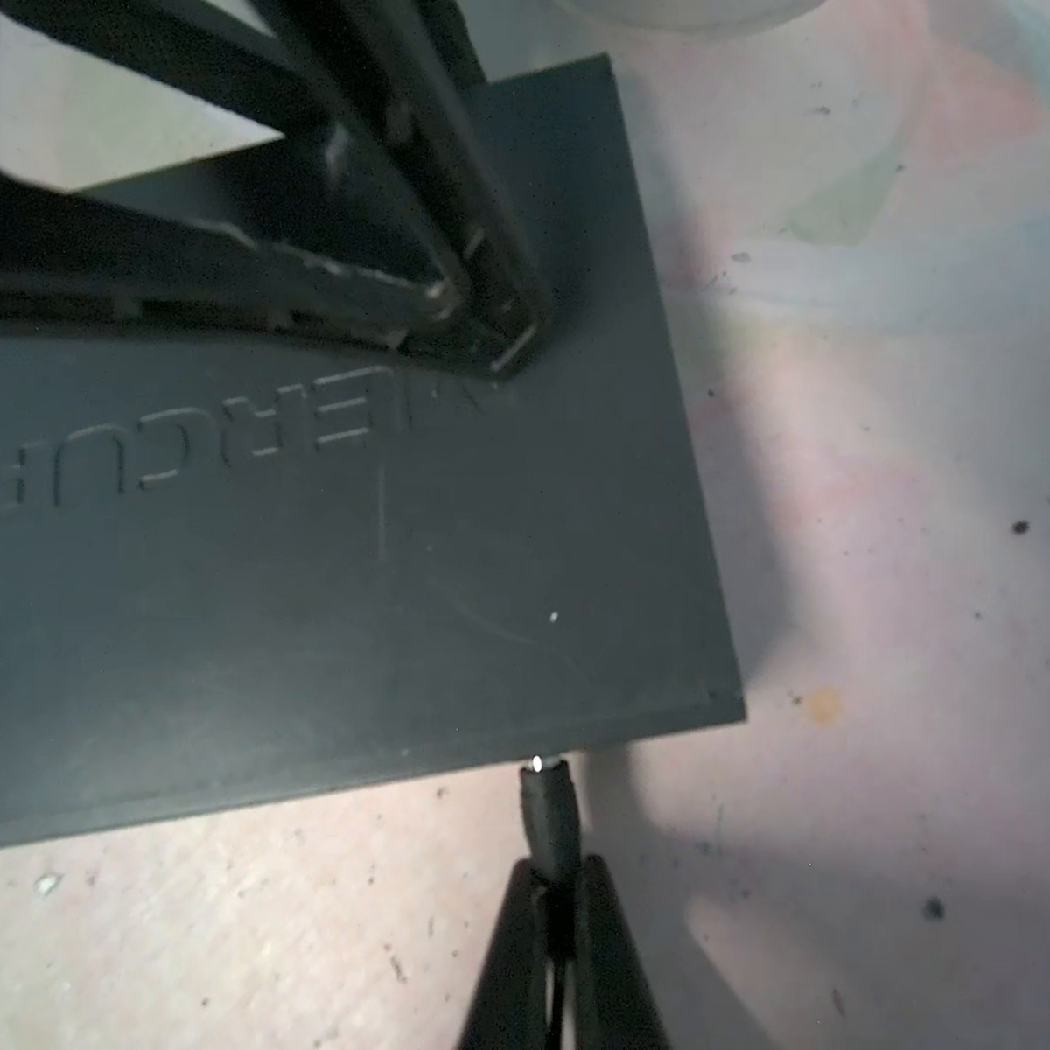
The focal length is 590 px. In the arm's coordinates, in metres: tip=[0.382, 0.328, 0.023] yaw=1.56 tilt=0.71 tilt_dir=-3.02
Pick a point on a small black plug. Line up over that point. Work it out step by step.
Small black plug: pixel (549, 811)
Where the gripper would land: (550, 877)
Gap right in the image: about 0.002 m
Gap up in the image: about 0.012 m
Image right, in the arm's axes = (cos(yaw), sin(yaw)) = (cos(1.56), sin(1.56)) = (0.011, 1.000)
Image up, in the arm's axes = (-sin(yaw), cos(yaw)) = (-1.000, 0.011)
Move = gap right * image right + gap up * image up = 0.002 * (0.011, 1.000) + 0.012 * (-1.000, 0.011) = (-0.012, 0.002) m
Target = tip + move = (0.382, 0.328) + (-0.012, 0.002) = (0.370, 0.330) m
Length of the move = sqrt((-0.012)^2 + 0.002^2) = 0.012 m
Lined up before moving (within 0.02 m)? 0.012 < 0.02, so yes
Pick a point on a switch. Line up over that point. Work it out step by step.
Switch: pixel (242, 592)
Where the gripper would land: (550, 877)
Gap right in the image: about -0.046 m
Gap up in the image: about 0.044 m
Image right, in the arm's axes = (cos(yaw), sin(yaw)) = (cos(1.56), sin(1.56)) = (0.011, 1.000)
Image up, in the arm's axes = (-sin(yaw), cos(yaw)) = (-1.000, 0.011)
Move = gap right * image right + gap up * image up = -0.046 * (0.011, 1.000) + 0.044 * (-1.000, 0.011) = (-0.045, -0.046) m
Target = tip + move = (0.382, 0.328) + (-0.045, -0.046) = (0.337, 0.282) m
Length of the move = sqrt((-0.045)^2 + (-0.046)^2) = 0.064 m
Lined up before moving (within 0.02 m)? 0.064 >= 0.02, so no
